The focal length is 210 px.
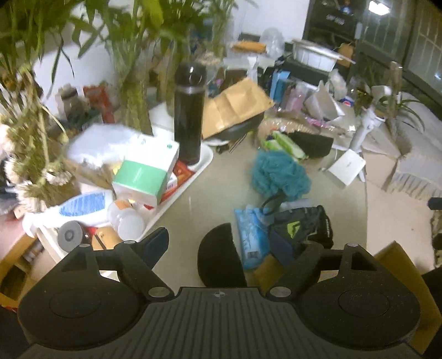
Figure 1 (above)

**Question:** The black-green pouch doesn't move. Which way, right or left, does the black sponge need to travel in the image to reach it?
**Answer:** right

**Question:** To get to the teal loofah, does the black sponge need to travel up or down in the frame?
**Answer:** up

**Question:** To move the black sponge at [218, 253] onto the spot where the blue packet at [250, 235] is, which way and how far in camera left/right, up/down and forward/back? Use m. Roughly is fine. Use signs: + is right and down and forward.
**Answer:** (0.06, -0.01, 0.06)

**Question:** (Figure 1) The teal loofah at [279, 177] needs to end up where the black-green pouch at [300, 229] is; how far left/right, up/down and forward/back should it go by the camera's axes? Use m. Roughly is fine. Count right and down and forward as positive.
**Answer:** (0.02, 0.09, -0.06)

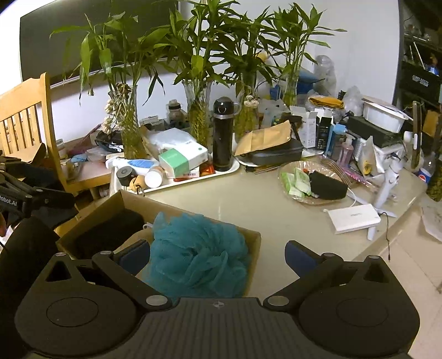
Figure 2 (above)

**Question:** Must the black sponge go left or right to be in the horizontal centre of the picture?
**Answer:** left

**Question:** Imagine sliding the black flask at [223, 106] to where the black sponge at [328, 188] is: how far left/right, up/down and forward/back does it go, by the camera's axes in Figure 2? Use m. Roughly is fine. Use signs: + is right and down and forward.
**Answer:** (0.32, 0.25, -0.03)

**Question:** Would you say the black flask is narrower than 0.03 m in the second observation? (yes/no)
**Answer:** No.

